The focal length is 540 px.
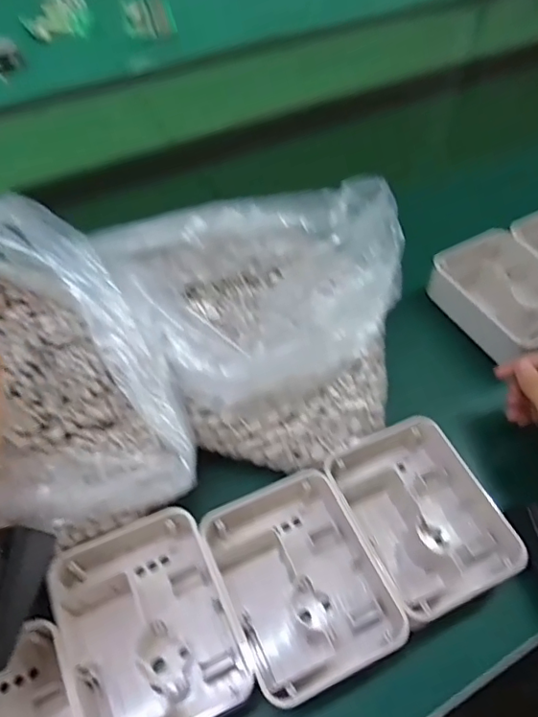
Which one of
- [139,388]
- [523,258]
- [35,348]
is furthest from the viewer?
[523,258]

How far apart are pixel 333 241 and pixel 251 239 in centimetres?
7.7

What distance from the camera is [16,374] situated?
427 millimetres

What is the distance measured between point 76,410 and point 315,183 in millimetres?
570

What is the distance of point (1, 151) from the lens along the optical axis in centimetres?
81.0

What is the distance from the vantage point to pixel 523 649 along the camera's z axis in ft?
1.187

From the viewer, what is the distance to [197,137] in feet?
2.723

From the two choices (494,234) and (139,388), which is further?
(494,234)

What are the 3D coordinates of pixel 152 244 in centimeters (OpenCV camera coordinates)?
(-8.9, -8.7, 43.0)

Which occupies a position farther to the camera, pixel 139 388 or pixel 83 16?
pixel 83 16

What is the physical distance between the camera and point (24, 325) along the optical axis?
0.425 metres

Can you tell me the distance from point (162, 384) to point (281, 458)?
107 mm

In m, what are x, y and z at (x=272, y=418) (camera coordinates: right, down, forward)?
(0.004, 0.045, 0.397)

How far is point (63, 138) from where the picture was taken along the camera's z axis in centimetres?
82.7

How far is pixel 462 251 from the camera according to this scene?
0.526m

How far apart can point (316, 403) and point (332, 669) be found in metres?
0.181

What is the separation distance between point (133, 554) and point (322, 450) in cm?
15.7

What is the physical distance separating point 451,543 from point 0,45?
88.4cm

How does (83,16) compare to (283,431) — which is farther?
(83,16)

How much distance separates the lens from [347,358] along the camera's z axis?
16.35 inches

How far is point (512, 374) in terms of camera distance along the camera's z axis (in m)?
0.423

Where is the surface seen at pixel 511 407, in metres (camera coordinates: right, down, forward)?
(0.196, 0.040, 0.422)

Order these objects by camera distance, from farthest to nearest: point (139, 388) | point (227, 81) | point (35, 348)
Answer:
point (227, 81), point (35, 348), point (139, 388)
